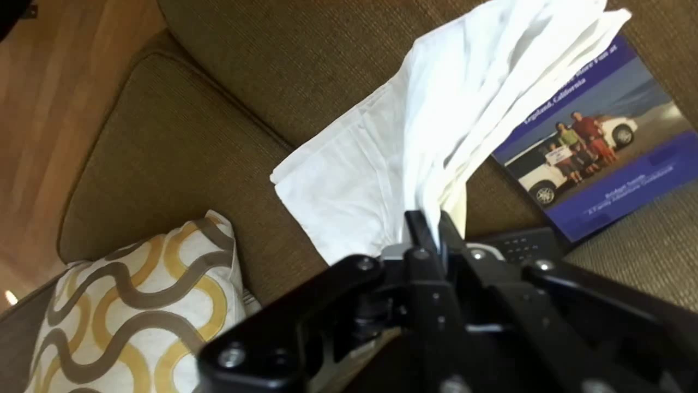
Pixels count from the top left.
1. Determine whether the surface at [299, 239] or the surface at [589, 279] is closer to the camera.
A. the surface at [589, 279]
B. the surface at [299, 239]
A. the surface at [589, 279]
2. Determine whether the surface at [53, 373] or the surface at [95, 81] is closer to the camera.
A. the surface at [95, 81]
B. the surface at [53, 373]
B. the surface at [53, 373]
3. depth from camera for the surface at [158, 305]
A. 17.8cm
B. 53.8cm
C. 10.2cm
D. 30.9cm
B. 53.8cm
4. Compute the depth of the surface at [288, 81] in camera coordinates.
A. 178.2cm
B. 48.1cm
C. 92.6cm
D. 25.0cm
B. 48.1cm
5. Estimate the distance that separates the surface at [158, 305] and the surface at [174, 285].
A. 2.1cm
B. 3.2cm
B. 3.2cm
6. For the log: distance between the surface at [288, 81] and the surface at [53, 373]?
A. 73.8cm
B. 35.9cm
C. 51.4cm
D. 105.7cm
C. 51.4cm
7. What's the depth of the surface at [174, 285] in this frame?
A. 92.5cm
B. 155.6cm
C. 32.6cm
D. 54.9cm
D. 54.9cm
